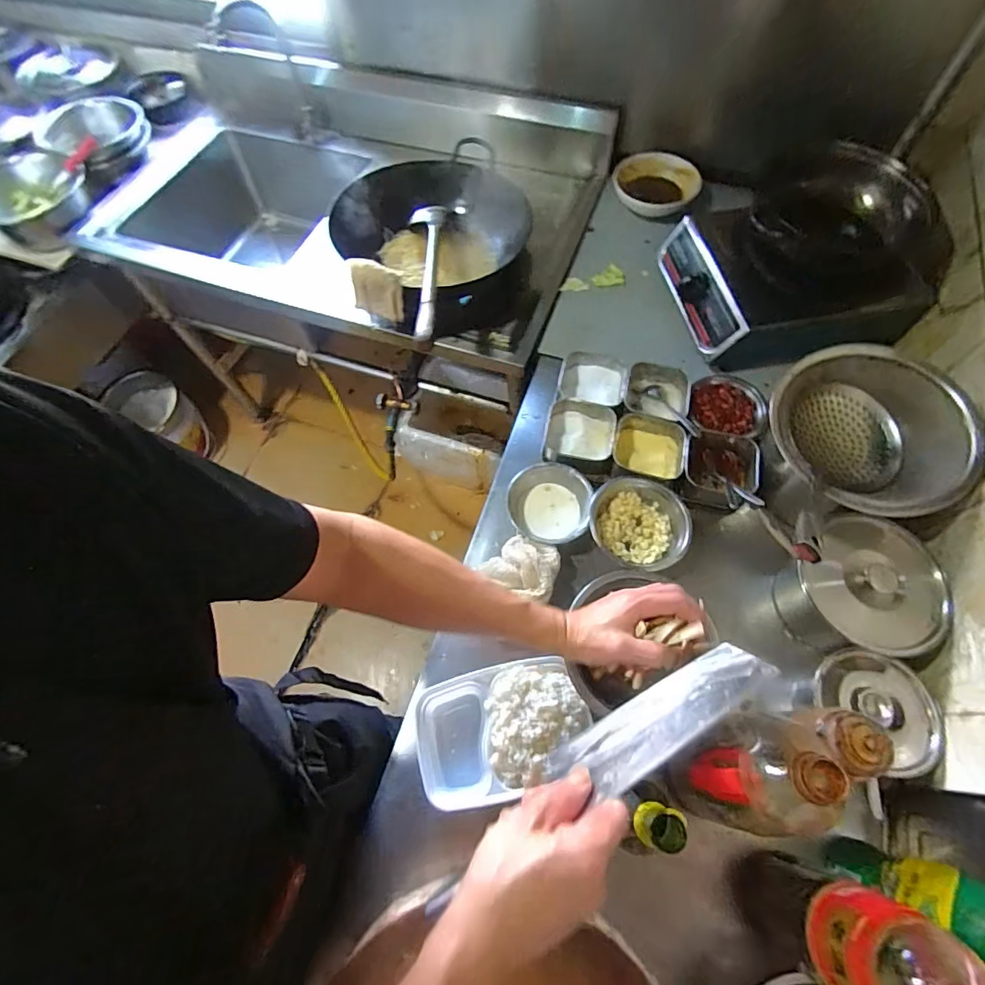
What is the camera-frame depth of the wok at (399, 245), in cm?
96.3
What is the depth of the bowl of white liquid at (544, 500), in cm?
76.9
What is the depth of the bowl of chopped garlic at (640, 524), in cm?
72.1
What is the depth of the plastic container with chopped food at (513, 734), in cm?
61.7
